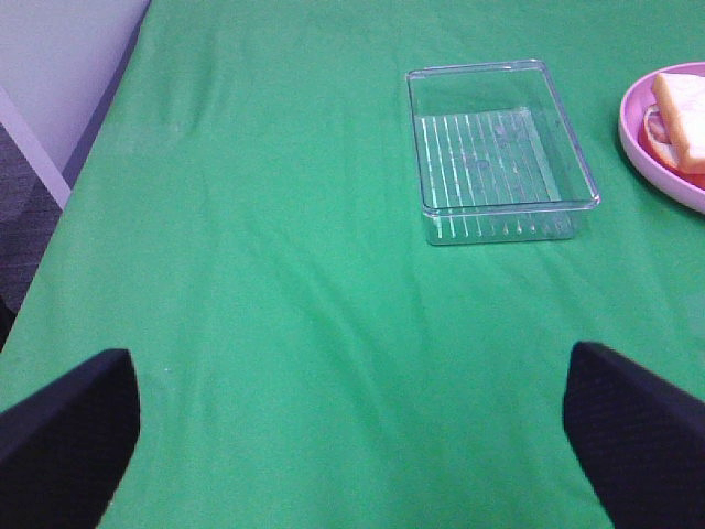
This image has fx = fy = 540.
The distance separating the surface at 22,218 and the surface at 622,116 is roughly 141 cm.
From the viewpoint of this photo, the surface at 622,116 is 49 cm away.
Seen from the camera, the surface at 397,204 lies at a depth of 49 cm.
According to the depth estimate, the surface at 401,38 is 67 cm from the camera.
